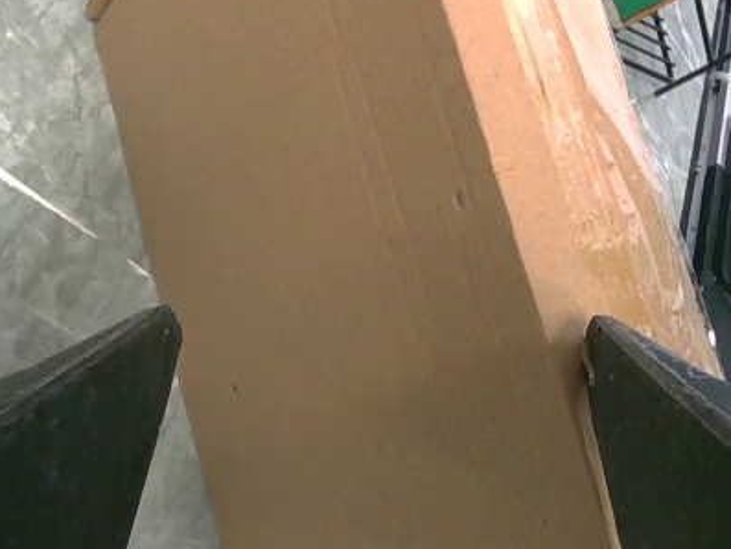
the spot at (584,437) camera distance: 14.1 cm
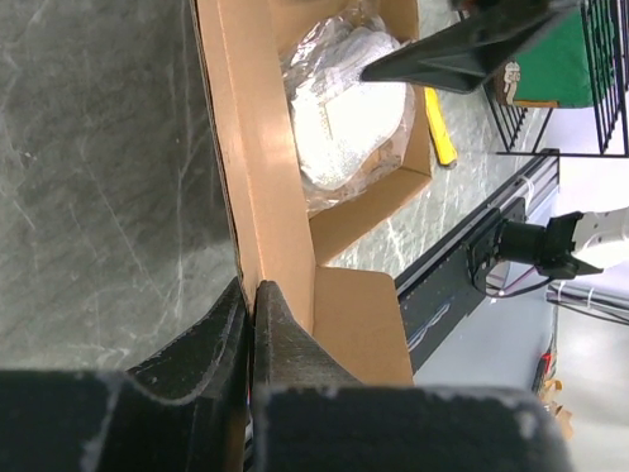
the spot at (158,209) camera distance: 34.1 cm
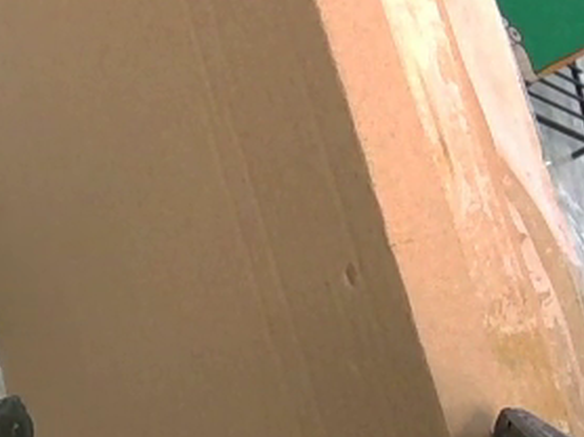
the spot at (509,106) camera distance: 18.9 cm
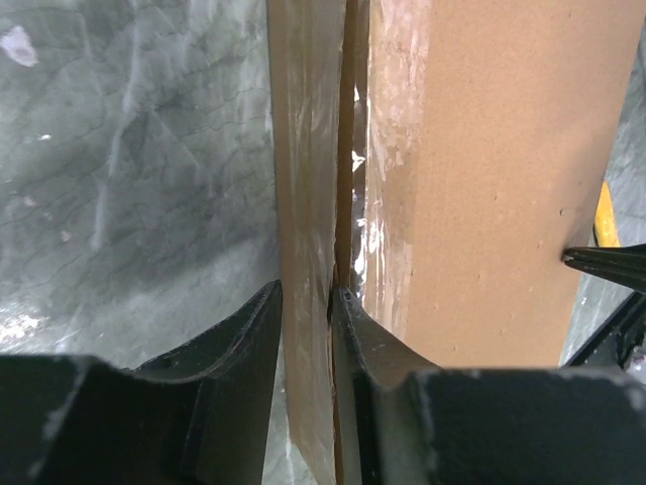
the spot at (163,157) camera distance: 15.3 cm
